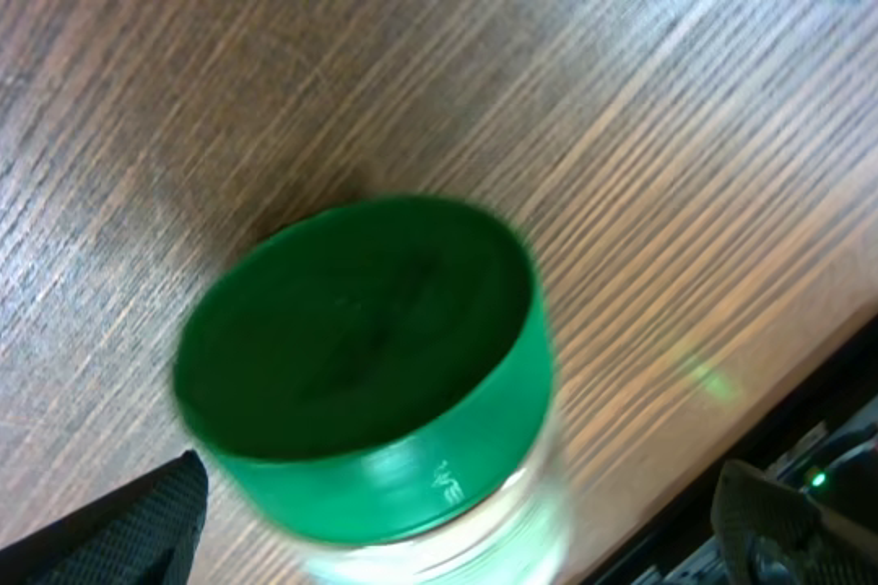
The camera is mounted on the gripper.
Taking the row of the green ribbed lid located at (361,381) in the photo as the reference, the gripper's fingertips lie below it.
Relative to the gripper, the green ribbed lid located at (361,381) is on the left.
